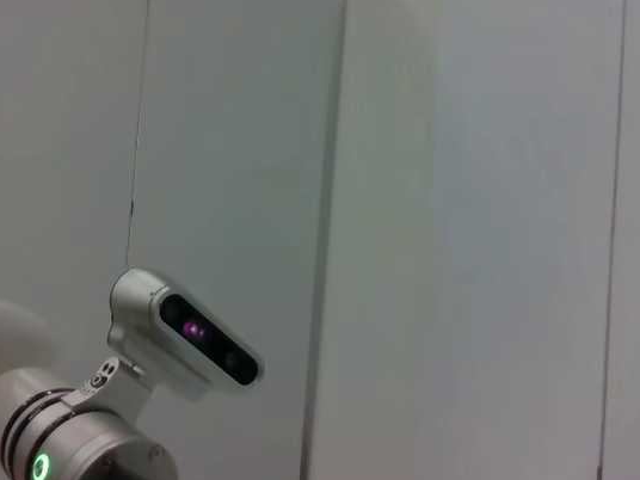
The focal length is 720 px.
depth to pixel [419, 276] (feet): 3.1
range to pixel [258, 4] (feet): 4.5
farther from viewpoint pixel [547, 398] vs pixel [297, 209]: pixel [297, 209]
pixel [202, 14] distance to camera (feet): 4.4
